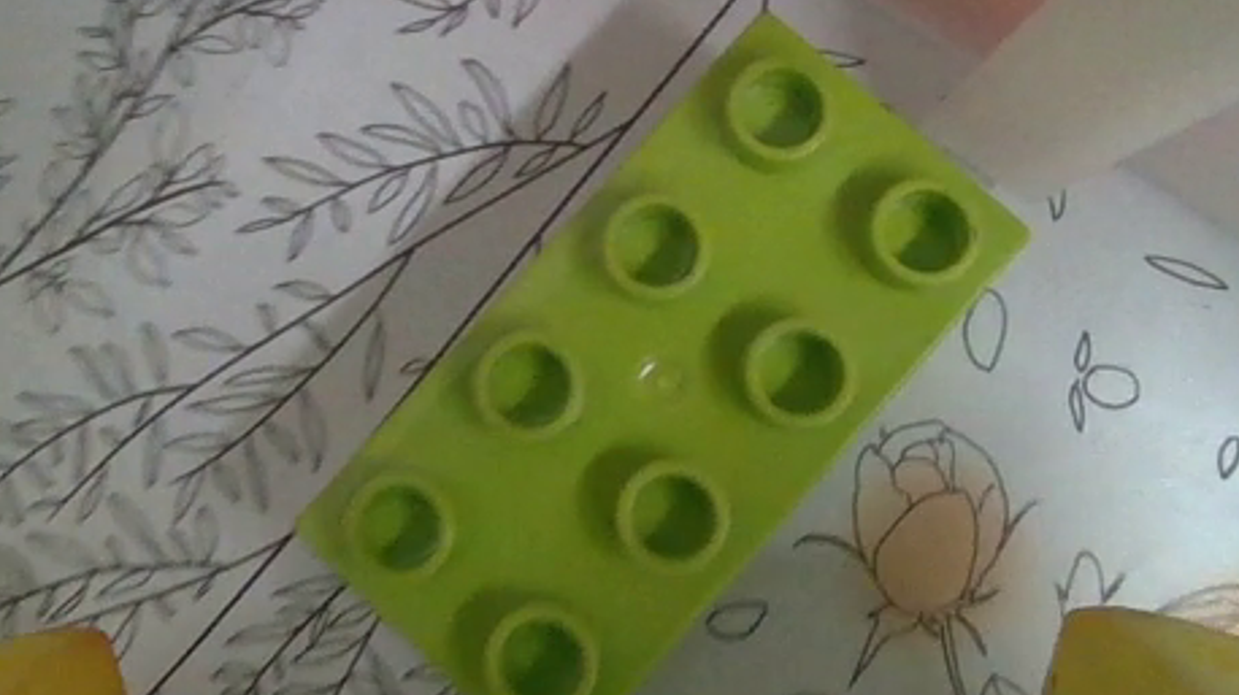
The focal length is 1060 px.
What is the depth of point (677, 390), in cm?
9.0
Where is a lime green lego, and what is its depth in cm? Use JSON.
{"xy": [588, 469], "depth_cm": 9.0}
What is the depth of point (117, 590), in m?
0.111
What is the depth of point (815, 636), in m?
0.107
